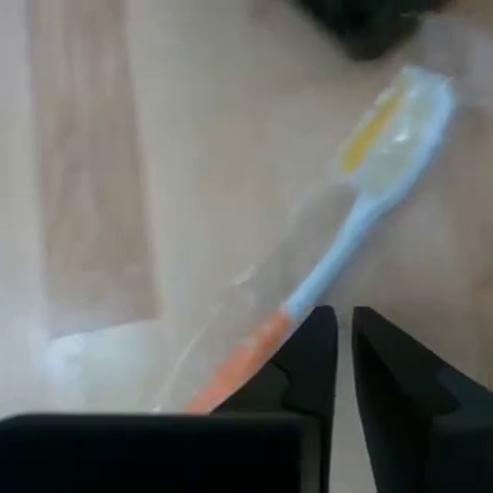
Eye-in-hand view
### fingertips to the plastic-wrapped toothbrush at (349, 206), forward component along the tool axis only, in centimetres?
1.5

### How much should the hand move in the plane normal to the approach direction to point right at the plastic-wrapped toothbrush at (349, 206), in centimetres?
right 0.2, then up 2.5

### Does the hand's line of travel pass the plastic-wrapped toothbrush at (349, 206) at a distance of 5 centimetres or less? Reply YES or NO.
YES

